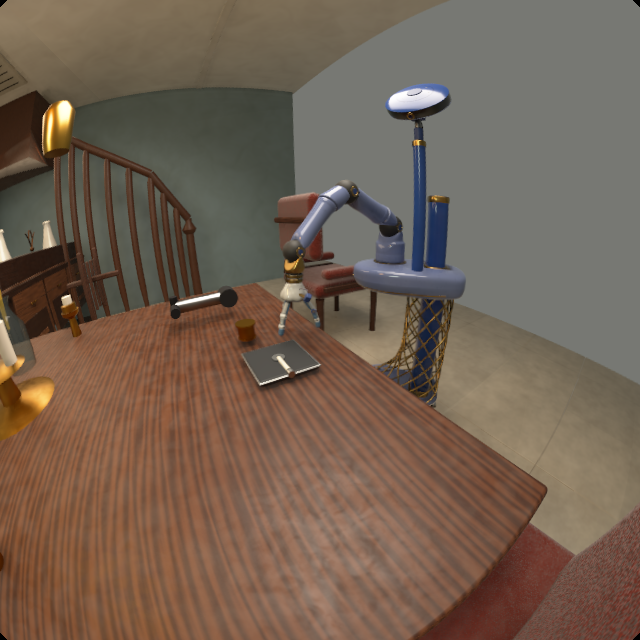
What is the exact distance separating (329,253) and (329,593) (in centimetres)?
303.0

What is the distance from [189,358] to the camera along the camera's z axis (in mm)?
833

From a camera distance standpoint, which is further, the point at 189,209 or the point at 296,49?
the point at 189,209

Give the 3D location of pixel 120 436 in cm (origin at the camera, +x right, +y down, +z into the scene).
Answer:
(-48.4, 28.2, 48.6)

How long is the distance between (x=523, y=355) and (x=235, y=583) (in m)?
2.847

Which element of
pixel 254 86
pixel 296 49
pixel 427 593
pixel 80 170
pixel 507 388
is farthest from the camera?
pixel 254 86

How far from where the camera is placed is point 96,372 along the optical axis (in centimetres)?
72.5

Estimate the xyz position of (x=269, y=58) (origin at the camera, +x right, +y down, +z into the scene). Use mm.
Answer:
(-699, -3618, 2433)

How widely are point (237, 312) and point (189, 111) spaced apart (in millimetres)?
4136

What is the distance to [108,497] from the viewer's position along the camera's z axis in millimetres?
330

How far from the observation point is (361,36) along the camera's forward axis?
1941 millimetres

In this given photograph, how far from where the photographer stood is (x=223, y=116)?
3.349 m

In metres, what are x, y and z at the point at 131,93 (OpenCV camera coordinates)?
(-2.929, -3.520, 2.375)

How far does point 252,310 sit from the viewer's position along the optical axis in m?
1.226

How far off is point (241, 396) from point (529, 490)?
2.284 ft

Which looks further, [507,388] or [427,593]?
[507,388]

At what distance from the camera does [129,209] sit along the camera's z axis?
2699 mm

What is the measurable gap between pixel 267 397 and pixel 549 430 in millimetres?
1868

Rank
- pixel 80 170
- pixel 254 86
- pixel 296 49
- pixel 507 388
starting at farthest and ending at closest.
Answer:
pixel 254 86 → pixel 80 170 → pixel 296 49 → pixel 507 388

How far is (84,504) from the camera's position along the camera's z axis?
29.4 cm

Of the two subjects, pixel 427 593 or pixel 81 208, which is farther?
pixel 81 208

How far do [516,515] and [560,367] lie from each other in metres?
2.529

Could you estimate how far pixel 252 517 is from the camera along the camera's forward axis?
35.4 centimetres
